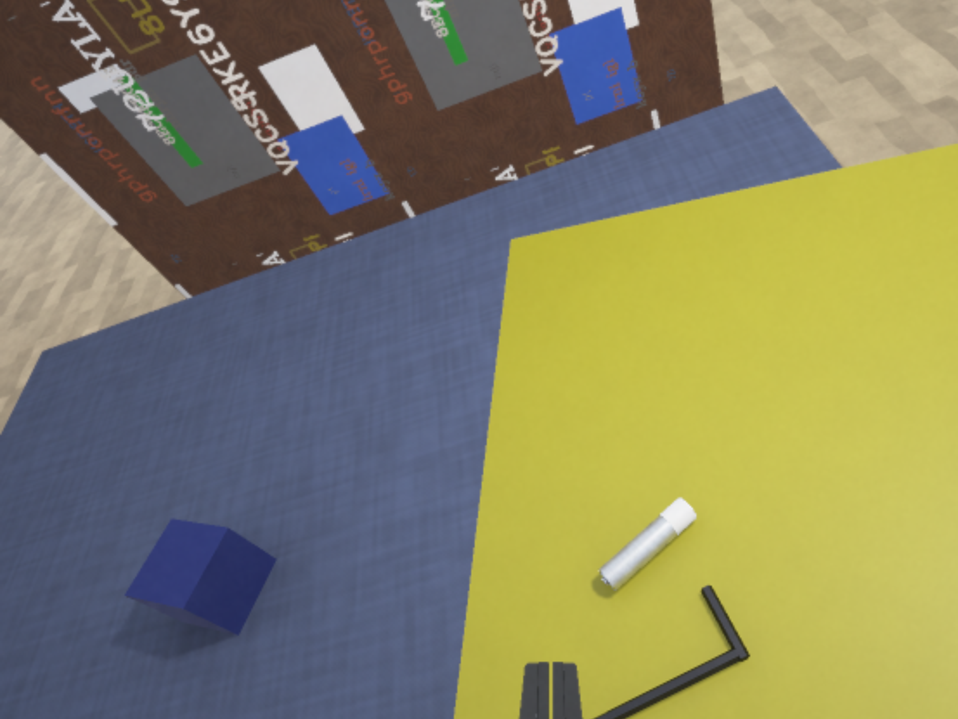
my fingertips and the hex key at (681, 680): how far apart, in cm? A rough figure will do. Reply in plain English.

The gap is 11cm.

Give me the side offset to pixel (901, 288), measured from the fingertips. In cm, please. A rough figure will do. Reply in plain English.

Estimate: 16cm right.

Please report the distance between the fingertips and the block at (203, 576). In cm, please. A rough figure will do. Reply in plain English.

My estimate: 21cm.

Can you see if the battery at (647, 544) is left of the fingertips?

No

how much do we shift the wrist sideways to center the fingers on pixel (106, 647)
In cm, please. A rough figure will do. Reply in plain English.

21cm left, more or less.

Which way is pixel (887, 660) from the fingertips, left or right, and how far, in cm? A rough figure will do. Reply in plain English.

Probably 11cm right.

